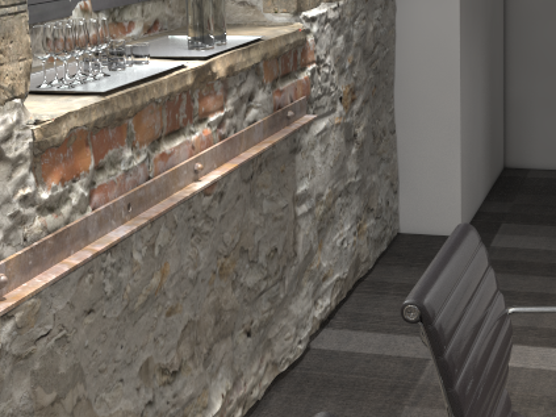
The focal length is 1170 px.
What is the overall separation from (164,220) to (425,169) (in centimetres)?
251

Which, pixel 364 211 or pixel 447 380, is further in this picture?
pixel 364 211

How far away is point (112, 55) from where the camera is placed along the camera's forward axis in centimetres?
271

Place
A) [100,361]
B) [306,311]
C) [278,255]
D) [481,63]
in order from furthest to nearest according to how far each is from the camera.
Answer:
[481,63] > [306,311] > [278,255] > [100,361]

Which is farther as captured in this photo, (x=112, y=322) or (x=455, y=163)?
(x=455, y=163)

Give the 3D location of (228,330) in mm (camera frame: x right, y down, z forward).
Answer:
(-137, 333, 3255)

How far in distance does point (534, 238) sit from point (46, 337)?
3172 millimetres

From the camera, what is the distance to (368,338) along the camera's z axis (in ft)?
13.1

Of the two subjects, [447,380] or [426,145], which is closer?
[447,380]

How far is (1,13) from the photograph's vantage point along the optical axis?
6.78 feet

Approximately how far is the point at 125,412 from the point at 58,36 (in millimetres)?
843

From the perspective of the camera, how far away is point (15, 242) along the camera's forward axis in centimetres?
216

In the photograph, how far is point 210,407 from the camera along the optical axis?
309cm

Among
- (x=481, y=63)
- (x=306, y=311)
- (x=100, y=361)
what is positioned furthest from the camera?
(x=481, y=63)

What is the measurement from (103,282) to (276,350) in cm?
122

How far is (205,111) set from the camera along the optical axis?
2.97 metres

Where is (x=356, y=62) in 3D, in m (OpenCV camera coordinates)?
(0.30, -0.55, 4.37)

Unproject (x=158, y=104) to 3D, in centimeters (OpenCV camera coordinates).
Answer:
(-27, -24, 267)

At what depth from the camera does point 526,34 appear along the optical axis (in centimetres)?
615

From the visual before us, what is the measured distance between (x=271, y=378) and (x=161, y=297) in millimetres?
912

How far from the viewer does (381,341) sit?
13.0 ft

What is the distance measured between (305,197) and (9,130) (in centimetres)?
179

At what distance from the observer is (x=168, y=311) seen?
283cm
